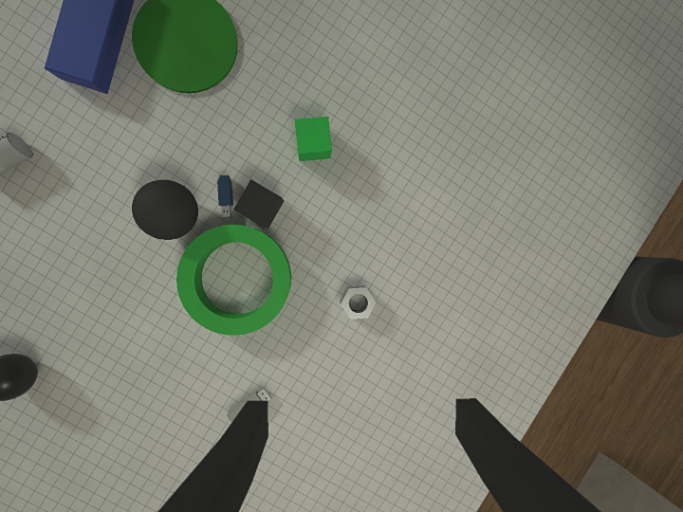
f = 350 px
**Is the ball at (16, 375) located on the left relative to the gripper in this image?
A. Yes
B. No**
A. Yes

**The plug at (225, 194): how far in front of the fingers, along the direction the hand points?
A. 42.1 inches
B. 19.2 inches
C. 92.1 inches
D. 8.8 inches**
D. 8.8 inches

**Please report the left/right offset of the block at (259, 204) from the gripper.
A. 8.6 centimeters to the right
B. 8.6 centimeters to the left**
B. 8.6 centimeters to the left

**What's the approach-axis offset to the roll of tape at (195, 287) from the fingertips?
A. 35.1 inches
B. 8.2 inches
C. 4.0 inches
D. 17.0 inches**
B. 8.2 inches

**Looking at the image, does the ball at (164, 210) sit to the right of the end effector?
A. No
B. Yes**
A. No

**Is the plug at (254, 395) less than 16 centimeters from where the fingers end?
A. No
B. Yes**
A. No

